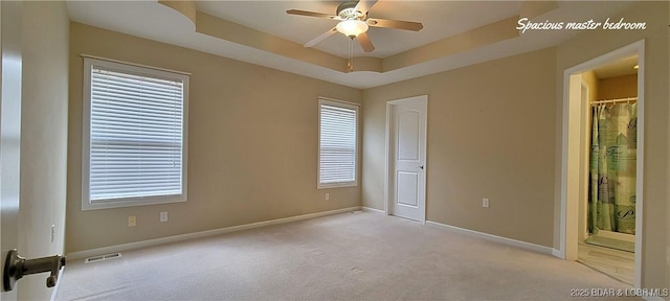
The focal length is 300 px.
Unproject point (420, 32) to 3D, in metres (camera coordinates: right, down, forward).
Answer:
(1.04, -1.44, 3.69)

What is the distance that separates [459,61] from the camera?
13.4 ft

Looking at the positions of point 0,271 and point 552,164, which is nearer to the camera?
point 0,271

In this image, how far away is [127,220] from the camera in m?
3.38

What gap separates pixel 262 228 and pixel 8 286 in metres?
3.96

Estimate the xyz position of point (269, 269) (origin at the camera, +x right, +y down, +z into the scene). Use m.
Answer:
(-0.63, 1.14, 2.91)

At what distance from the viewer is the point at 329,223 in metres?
4.79

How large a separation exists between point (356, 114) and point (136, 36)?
3.67m

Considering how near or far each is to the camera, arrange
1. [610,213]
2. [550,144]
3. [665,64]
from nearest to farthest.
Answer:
1. [665,64]
2. [550,144]
3. [610,213]

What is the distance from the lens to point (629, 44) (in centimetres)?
259

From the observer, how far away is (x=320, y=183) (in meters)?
5.29

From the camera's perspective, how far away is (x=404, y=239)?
13.0ft

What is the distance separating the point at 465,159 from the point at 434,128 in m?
0.70

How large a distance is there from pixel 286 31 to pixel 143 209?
270 centimetres

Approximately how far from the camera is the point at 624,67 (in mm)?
4336

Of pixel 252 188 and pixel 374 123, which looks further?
pixel 374 123

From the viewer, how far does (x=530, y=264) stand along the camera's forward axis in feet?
10.3

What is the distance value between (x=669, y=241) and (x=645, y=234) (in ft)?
0.55

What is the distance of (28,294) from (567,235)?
4.43 meters

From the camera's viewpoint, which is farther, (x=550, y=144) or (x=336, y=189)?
(x=336, y=189)

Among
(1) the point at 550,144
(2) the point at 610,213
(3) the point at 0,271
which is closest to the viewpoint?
(3) the point at 0,271

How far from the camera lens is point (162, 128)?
11.8 ft

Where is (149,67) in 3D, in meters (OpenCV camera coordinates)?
(-2.14, -0.96, 3.48)
